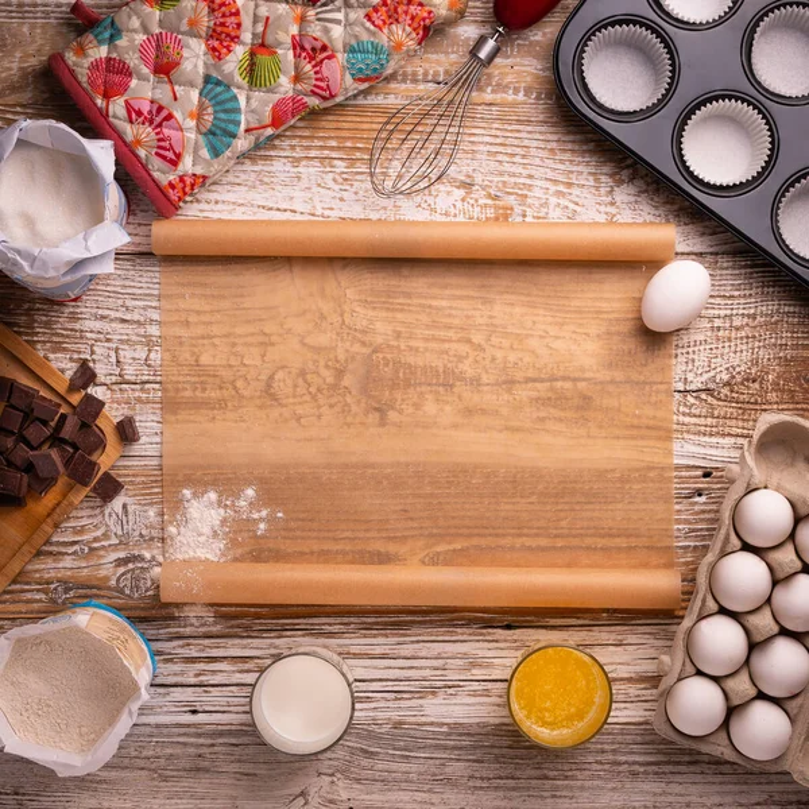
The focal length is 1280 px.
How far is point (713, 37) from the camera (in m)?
0.881
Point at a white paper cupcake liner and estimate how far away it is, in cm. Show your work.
Pixel: (626, 68)
Edge pixels: (587, 43), (665, 92)
Size in the image = sqrt((665 - 587)**2 + (92 - 43)**2) = 92 px
True size ~ 6.5 cm
Depth = focal length * true size / size in the image = 1280 * 6.5 / 92 = 90.4 cm
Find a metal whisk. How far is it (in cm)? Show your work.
Pixel: (429, 128)
Edge pixels: (379, 194), (503, 27)
Size in the image = sqrt((503 - 379)**2 + (194 - 27)**2) = 208 px
True size ~ 14.8 cm
Depth = focal length * true size / size in the image = 1280 * 14.8 / 208 = 91.1 cm
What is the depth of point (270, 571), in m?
0.890
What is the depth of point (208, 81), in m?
0.882
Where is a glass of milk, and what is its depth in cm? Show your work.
Pixel: (304, 701)
Edge pixels: (274, 746), (335, 654)
Size in the image = sqrt((335 - 274)**2 + (746 - 654)**2) = 110 px
True size ~ 7.5 cm
Depth = focal length * true size / size in the image = 1280 * 7.5 / 110 = 87.3 cm
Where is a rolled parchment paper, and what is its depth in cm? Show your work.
Pixel: (415, 239)
Edge pixels: (153, 239), (670, 243)
Size in the image = sqrt((670 - 153)**2 + (243 - 239)**2) = 517 px
True size ~ 36.0 cm
Depth = focal length * true size / size in the image = 1280 * 36.0 / 517 = 89.1 cm
